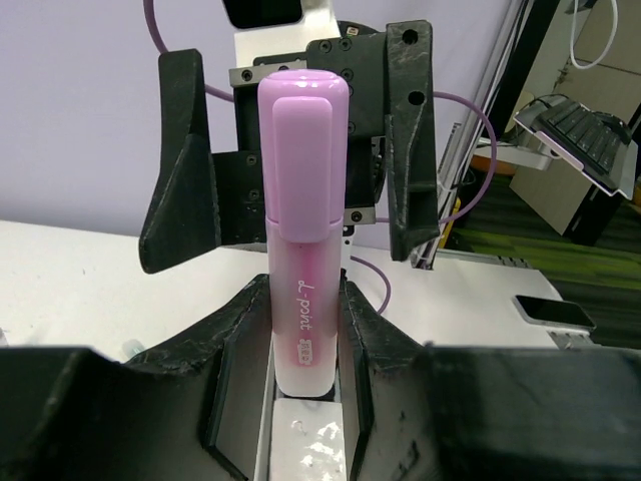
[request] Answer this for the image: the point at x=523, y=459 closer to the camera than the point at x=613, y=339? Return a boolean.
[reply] true
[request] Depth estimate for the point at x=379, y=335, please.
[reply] roughly 9.1 centimeters
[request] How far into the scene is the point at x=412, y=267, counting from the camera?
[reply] roughly 84.6 centimeters
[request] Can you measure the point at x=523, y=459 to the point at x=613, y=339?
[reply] roughly 258.4 centimeters
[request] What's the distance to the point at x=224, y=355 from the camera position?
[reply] roughly 8.0 centimeters
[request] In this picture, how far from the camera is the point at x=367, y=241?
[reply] roughly 86.1 centimeters
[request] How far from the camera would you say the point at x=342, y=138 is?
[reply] roughly 10.6 centimeters
